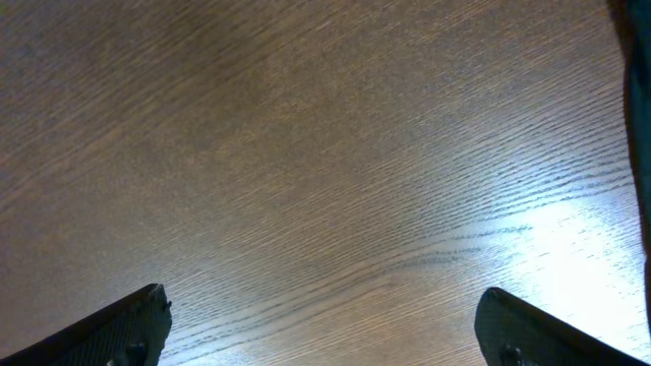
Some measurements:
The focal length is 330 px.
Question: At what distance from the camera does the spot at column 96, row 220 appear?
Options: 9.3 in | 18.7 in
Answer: 9.3 in

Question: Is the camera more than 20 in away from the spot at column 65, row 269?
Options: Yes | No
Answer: No

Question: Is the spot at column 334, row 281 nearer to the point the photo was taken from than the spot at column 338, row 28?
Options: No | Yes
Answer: No

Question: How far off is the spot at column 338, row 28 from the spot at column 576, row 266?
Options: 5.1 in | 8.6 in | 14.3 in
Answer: 8.6 in

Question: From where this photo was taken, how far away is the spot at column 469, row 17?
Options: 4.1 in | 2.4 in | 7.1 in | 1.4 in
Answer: 7.1 in

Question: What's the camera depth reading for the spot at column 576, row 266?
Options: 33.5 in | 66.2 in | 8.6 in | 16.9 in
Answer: 8.6 in

